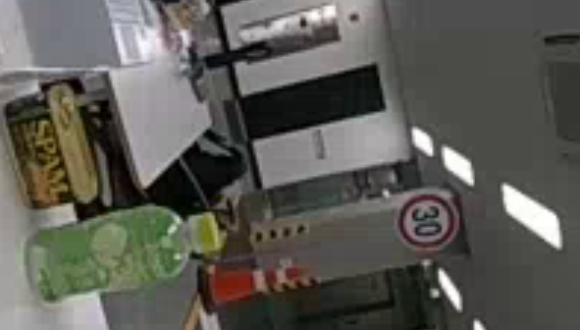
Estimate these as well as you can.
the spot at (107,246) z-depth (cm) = 49.2
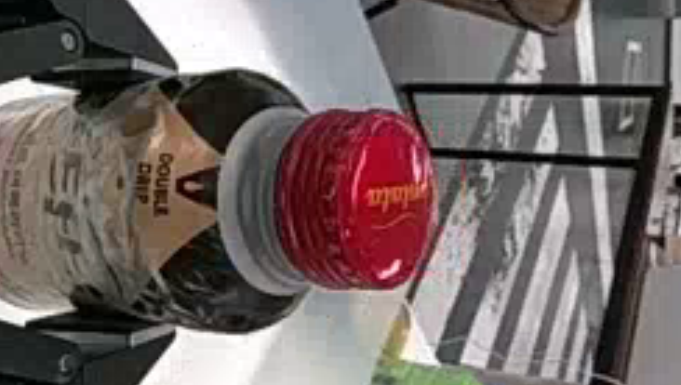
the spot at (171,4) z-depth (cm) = 35.7
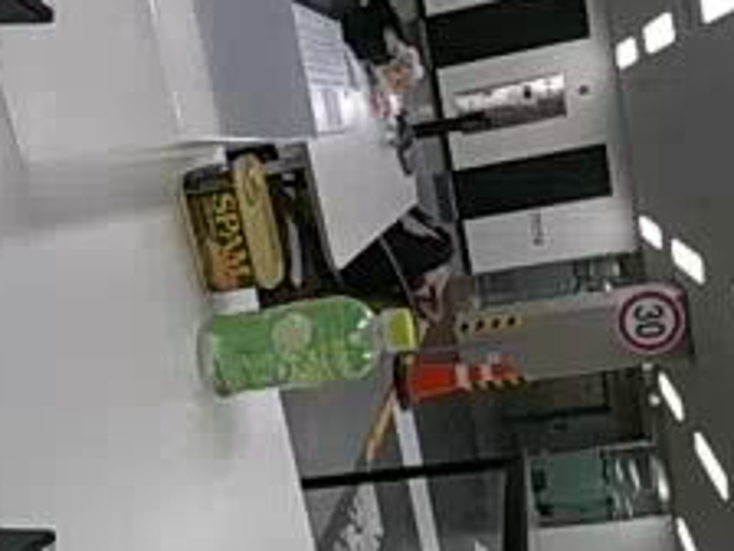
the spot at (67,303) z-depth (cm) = 39.3
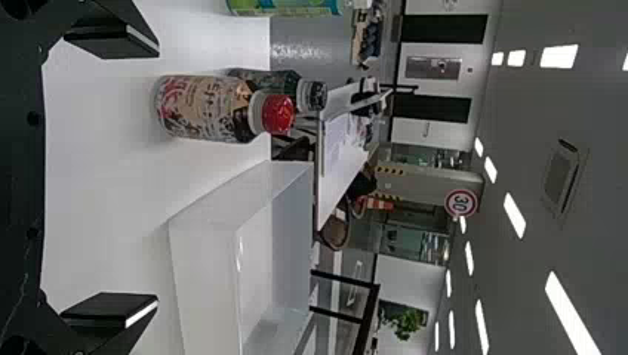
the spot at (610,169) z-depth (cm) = 287.7
